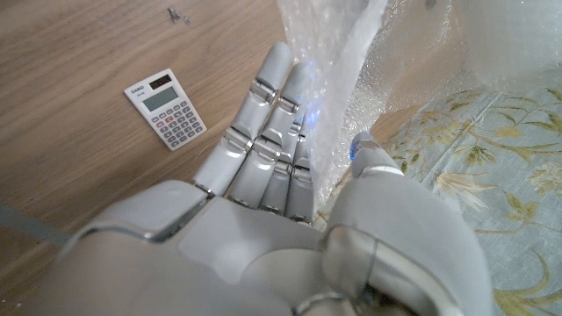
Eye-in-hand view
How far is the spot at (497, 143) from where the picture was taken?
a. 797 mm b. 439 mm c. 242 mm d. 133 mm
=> b
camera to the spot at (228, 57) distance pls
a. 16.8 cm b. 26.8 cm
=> b
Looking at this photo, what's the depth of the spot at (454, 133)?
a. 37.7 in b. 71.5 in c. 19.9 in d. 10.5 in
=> c
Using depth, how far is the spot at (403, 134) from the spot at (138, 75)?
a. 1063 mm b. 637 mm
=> b
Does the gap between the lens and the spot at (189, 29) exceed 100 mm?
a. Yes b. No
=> a
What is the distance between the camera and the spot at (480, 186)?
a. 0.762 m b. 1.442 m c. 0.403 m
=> c
